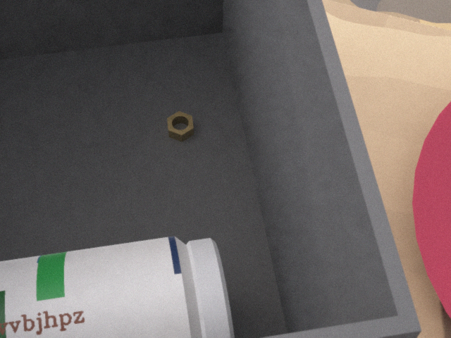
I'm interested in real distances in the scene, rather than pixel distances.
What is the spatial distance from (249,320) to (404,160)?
0.485 feet

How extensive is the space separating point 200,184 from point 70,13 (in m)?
0.14

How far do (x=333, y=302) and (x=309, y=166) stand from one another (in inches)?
2.20

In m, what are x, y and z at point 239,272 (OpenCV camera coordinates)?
(0.008, 0.061, 0.476)

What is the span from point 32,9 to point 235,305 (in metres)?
0.23

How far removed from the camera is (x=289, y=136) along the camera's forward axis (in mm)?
367

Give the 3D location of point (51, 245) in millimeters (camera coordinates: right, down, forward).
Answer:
(-103, 45, 482)

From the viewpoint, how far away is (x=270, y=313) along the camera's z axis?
1.520ft

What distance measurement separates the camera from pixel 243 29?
1.524 feet

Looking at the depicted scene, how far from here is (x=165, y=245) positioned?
1.306 ft

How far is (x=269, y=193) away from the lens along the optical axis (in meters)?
0.45

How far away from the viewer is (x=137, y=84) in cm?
54.3

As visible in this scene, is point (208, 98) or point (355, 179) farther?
point (208, 98)

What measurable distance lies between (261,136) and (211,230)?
0.07 meters

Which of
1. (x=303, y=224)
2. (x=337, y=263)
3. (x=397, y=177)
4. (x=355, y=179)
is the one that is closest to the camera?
(x=355, y=179)

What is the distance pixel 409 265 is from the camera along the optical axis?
48.3 cm

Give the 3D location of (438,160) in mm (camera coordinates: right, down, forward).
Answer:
(130, -5, 498)

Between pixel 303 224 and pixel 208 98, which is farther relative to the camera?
pixel 208 98

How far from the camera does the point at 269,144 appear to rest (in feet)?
1.41

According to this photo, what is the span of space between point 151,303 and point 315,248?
0.268 ft

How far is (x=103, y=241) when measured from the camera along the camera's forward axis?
1.589 feet

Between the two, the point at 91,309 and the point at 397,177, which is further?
the point at 397,177

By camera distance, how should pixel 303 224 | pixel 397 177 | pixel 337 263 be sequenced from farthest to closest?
pixel 397 177 → pixel 303 224 → pixel 337 263
